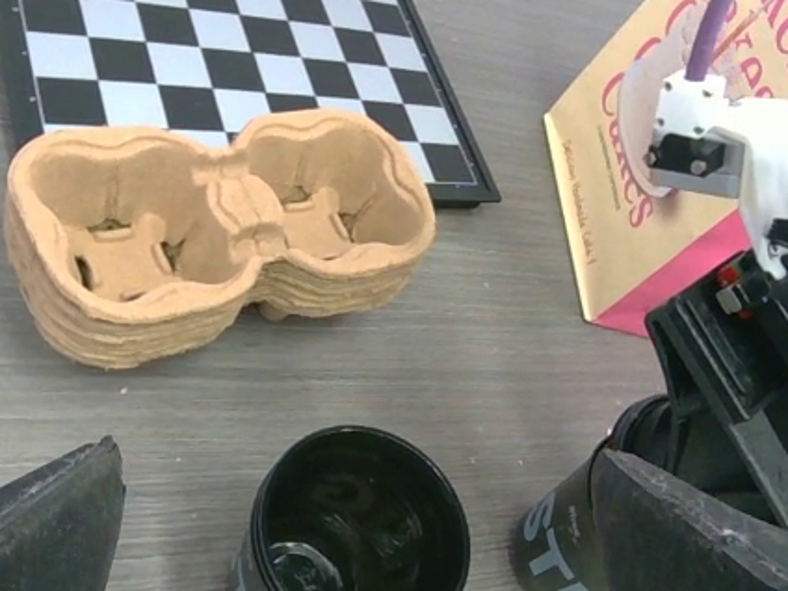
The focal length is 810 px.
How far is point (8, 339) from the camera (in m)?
0.40
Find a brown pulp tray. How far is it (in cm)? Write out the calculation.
Position in the image: (170, 231)
Opposite edges: (10, 257), (434, 218)
Size in pixels = √((434 − 10)² + (257 − 218)²) = 426 px
Physical size ≈ 21.4 cm
Distance from the camera = focal length × physical size ÷ size in pixels = 810 × 21.4 ÷ 426 = 40.7 cm
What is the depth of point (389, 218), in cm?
45.0
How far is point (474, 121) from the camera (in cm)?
63.8
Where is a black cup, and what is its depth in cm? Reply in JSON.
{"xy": [350, 562], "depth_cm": 38.8}
